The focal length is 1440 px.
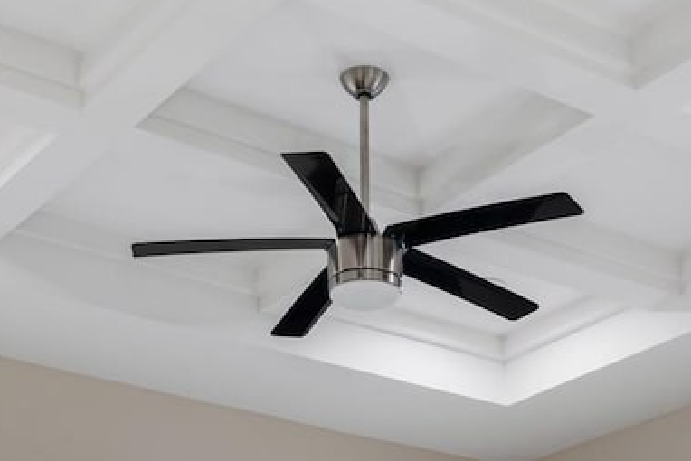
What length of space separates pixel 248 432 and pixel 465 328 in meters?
0.82

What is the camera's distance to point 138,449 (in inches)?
183

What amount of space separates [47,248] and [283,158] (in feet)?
3.49

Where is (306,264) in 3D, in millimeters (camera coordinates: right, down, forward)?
(-114, 100, 4217)

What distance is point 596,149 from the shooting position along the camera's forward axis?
3.54m

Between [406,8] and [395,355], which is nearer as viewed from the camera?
[406,8]

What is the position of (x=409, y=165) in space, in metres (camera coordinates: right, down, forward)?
(0.17, -0.18, 3.88)

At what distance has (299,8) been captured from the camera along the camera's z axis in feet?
10.4

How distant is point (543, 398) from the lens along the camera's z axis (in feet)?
15.8

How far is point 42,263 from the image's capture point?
13.4 feet

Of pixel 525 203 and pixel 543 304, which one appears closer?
pixel 525 203

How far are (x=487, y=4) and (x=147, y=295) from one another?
5.36ft

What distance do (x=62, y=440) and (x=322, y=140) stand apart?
4.75 ft

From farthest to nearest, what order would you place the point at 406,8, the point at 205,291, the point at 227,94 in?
the point at 205,291 → the point at 227,94 → the point at 406,8

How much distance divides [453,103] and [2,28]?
1.09m

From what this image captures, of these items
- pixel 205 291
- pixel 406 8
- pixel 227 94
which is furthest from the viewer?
pixel 205 291

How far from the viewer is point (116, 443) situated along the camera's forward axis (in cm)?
462

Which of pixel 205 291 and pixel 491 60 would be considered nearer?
pixel 491 60

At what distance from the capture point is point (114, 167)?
3837mm

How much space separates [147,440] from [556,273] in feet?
4.84

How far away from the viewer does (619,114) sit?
3369 mm

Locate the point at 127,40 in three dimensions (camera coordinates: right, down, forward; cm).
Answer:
(-49, -42, 321)

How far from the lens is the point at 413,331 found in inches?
186
